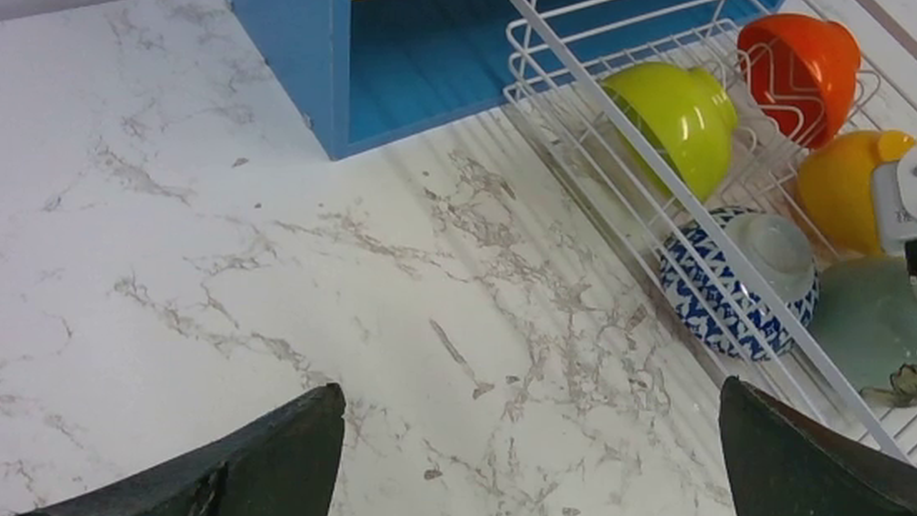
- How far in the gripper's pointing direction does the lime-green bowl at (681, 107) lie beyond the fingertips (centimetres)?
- About 28.3 cm.
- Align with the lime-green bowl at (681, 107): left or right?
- That's right.
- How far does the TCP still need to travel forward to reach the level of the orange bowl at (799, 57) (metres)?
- About 0.355 m.
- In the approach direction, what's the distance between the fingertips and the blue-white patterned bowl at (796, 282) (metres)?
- That'd be 0.205 m.
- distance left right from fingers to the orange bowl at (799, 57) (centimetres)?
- Close to 18.9 cm to the right.
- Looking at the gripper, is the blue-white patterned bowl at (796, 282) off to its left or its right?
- Right for the blue-white patterned bowl at (796, 282).
